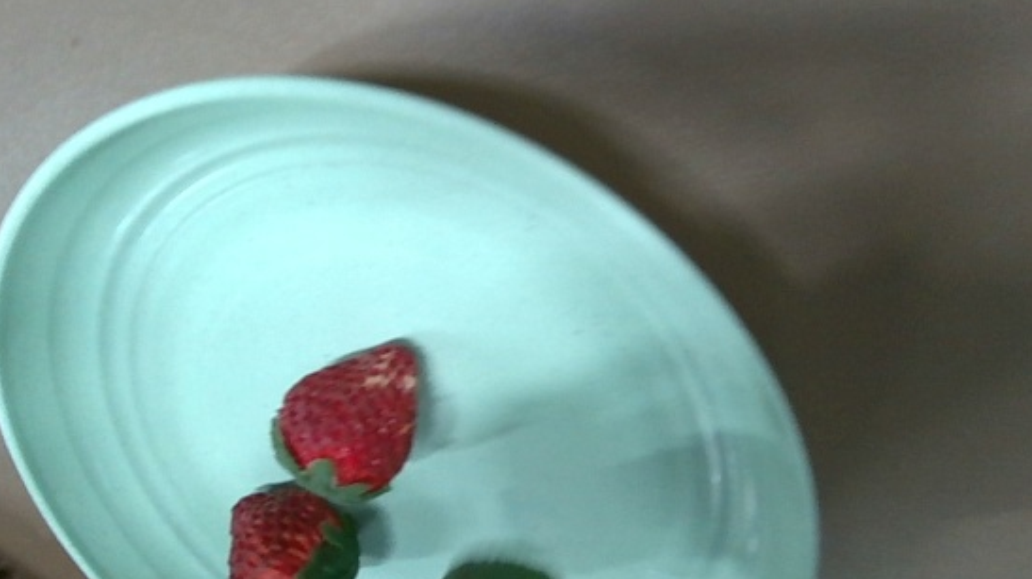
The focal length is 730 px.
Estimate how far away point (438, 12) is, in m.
0.135
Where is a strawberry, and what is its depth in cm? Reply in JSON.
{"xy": [295, 547], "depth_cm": 17.9}
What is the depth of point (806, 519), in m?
0.143
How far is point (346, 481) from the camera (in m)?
0.159
